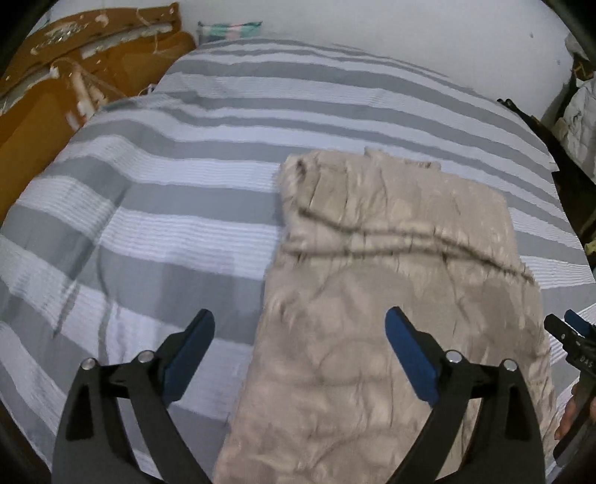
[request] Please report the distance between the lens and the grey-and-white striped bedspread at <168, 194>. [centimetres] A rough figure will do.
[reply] Approximately 37 centimeters
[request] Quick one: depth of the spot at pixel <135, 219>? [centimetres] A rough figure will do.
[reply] Approximately 33 centimeters
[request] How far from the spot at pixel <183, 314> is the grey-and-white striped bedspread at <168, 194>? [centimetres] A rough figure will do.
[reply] Approximately 24 centimeters
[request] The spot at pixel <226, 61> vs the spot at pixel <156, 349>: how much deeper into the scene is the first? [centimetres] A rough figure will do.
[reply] Approximately 44 centimeters
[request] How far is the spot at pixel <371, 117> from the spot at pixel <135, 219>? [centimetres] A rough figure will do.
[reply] Approximately 70 centimeters
